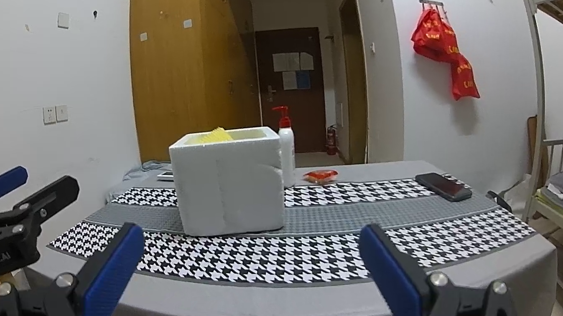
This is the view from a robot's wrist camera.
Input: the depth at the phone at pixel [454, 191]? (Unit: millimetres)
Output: roughly 432 millimetres
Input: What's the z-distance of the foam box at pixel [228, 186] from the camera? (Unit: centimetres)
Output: roughly 40.9 centimetres
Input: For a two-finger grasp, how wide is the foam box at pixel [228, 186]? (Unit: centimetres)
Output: roughly 17.4 centimetres
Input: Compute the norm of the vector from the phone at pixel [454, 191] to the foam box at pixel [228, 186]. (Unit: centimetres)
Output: roughly 48.7 centimetres
